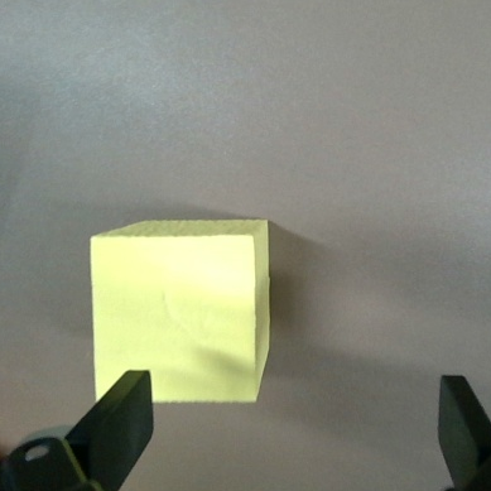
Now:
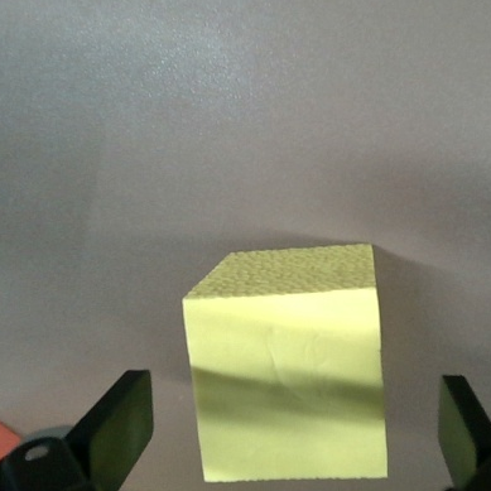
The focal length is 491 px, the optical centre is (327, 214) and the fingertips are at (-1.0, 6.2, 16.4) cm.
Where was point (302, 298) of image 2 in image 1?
[192, 241]
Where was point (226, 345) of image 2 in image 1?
[125, 278]
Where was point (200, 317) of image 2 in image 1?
[104, 252]
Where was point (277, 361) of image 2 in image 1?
[167, 296]
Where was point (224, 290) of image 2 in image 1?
[128, 234]
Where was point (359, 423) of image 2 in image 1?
[234, 356]
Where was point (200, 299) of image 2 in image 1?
[106, 237]
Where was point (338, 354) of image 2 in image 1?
[221, 295]
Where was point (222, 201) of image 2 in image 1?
[140, 174]
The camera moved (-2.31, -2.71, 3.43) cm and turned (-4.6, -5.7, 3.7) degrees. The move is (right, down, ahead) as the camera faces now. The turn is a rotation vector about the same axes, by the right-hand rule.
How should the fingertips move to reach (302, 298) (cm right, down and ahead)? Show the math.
Same point in image 1: (192, 241)
Lens distortion: small
Without the rotation = (192, 241) rotated by (4.6, 5.7, -3.7) degrees = (244, 208)
Disparity in y = 208 - 298 = -90 px
Pixels from centre = 208 - 214 = -6 px
Depth = (focal length · move down - pixels from centre · move ahead) / disparity = (491 · (-2.71) - (-6) · 3.43) / (-90) = (-1330.61 - (-20.58)) / (-90) = -1310.03 / (-90) = 14.6 cm
Right of the camera = (x - centre x) · depth / focal length = (302 - 327) · 14.6 / 491 = -0.7 cm
Down from the camera = (y - centre y) · depth / focal length = (298 - 214) · 14.6 / 491 = 2.5 cm
From the fingertips = (right, down, depth) - fingertips = (-0.7, 2.5, 14.6) - (-1.0, 6.2, 16.4) = (0.3, -3.7, -1.8) cm
Between the fingers? no
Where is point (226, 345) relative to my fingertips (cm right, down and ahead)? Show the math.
Same point in image 1: (125, 278)
Lens distortion: small
Without the rotation = (125, 278) rotated by (4.6, 5.7, -3.7) degrees = (184, 248)
Disparity in y = 248 - 345 = -97 px
Pixels from centre = 248 - 214 = 34 px
Depth = (focal length · move down - pixels from centre · move ahead) / disparity = (491 · (-2.71) - 34 · 3.43) / (-97) = (-1330.61 - 116.62) / (-97) = -1447.23 / (-97) = 14.9 cm
Right of the camera = (x - centre x) · depth / focal length = (226 - 327) · 14.9 / 491 = -3.1 cm
Down from the camera = (y - centre y) · depth / focal length = (345 - 214) · 14.9 / 491 = 4.0 cm
From the fingertips = (right, down, depth) - fingertips = (-3.1, 4.0, 14.9) - (-1.0, 6.2, 16.4) = (-2.1, -2.2, -1.5) cm
Between the fingers? no
